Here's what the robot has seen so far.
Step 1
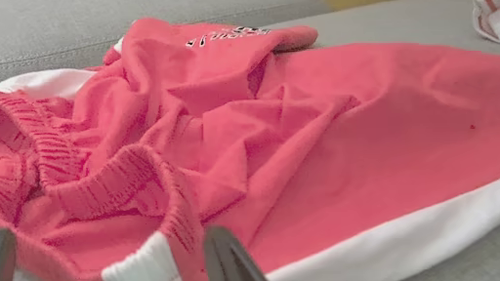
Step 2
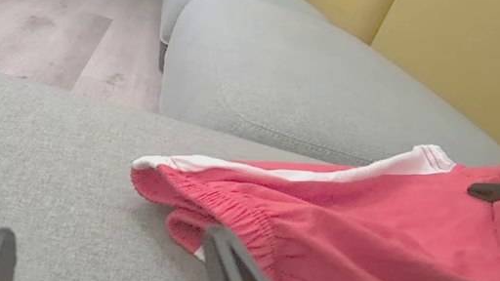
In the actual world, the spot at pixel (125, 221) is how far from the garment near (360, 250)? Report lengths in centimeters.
11.7 centimeters.
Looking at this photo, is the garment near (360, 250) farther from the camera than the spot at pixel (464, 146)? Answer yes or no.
No.
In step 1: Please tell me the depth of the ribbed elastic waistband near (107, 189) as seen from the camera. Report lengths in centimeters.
17.1 centimeters.
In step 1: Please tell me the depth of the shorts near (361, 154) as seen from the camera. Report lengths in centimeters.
22.5 centimeters.
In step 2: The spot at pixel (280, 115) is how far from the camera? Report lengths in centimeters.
67.6 centimeters.
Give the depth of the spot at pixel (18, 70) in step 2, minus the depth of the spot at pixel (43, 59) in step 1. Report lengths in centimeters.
86.2 centimeters.
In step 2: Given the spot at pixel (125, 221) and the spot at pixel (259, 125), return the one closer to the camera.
The spot at pixel (125, 221).
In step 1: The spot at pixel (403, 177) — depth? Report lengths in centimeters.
22.7 centimeters.
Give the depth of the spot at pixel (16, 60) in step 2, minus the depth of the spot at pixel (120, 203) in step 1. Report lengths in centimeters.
123.0 centimeters.
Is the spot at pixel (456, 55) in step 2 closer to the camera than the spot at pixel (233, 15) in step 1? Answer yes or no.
No.
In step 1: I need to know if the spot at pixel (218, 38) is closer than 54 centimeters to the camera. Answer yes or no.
Yes.
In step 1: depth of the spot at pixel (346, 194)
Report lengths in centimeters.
21.2 centimeters.
